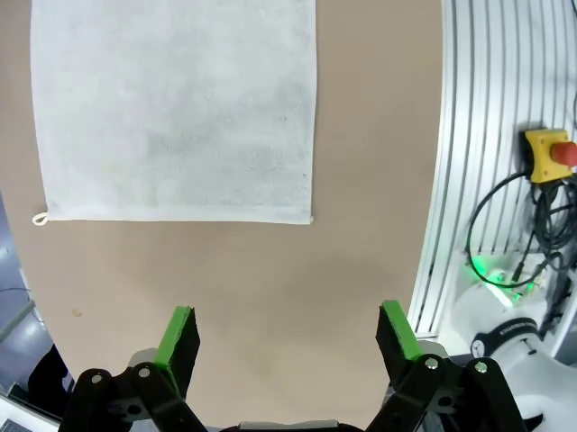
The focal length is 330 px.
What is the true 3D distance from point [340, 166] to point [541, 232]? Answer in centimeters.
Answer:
~41.5 centimeters
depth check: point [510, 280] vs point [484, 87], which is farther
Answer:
point [510, 280]
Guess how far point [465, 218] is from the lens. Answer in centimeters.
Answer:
Point [465, 218] sits about 48.7 centimeters away.
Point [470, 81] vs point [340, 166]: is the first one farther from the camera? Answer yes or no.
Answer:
yes
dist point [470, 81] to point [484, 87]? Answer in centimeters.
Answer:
2.7 centimeters
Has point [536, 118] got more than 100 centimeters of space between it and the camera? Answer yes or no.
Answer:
no
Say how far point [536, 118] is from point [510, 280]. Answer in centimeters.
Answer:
The distance is about 28.7 centimeters.
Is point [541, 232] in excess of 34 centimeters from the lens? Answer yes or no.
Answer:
yes
